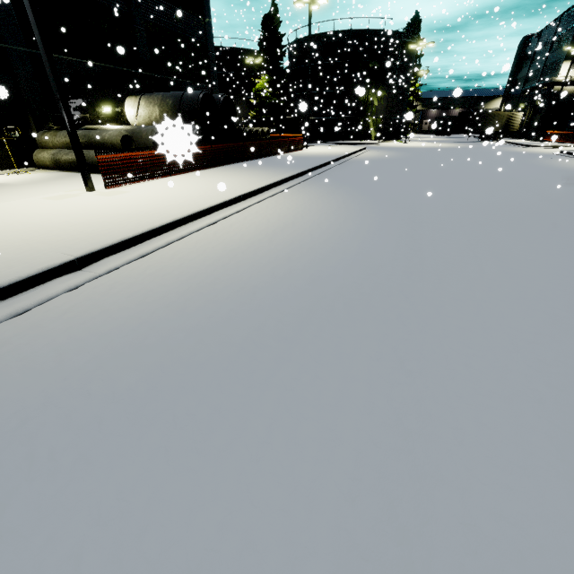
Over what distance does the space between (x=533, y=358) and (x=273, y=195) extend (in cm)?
816

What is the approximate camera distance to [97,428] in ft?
7.06

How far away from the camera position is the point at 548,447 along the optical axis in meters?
2.01

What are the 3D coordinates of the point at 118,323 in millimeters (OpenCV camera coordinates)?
(-1941, 419, 3312)

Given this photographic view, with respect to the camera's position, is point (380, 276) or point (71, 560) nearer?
point (71, 560)

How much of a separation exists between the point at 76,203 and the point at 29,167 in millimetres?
11241

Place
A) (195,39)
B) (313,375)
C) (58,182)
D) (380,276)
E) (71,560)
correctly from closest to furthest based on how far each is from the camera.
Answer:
1. (71,560)
2. (313,375)
3. (380,276)
4. (58,182)
5. (195,39)

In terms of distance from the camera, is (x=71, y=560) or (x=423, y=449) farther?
(x=423, y=449)

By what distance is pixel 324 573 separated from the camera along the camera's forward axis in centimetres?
145

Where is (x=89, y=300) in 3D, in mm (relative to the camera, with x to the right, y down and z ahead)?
(-2595, 171, 3766)

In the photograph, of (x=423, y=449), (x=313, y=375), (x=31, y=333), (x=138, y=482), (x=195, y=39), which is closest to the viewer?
(x=138, y=482)

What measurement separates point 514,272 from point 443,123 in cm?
6876

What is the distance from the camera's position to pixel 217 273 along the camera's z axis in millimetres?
4406

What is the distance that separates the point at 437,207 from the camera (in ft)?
26.3

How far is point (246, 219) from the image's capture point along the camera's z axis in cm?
704

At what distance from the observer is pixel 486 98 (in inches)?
2923

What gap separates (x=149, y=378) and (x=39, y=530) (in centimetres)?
113

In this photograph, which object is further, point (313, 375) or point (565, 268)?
point (565, 268)

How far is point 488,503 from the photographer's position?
1706mm

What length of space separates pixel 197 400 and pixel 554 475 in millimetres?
2529

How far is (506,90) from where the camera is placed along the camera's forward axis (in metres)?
55.1

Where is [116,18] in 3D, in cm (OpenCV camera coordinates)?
(-1030, -1619, 1730)

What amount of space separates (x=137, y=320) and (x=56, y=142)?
53.1 feet
